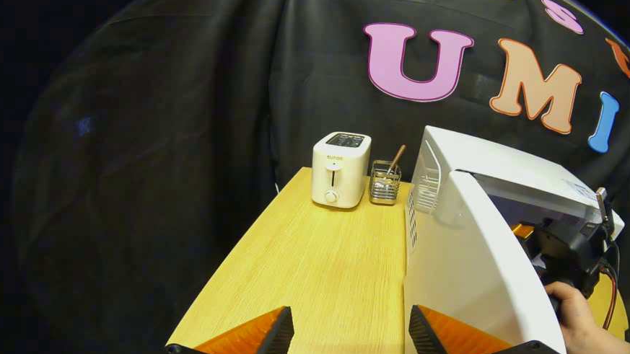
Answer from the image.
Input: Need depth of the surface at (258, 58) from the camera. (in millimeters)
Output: approximately 624 millimeters
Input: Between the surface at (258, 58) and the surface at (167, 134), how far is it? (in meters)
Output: approximately 0.387 meters
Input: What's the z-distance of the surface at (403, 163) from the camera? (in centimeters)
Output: approximately 71.7 centimeters
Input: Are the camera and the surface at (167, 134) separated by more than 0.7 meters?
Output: no
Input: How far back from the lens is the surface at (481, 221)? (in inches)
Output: approximately 5.9 inches
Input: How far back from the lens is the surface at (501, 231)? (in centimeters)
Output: approximately 13.5 centimeters
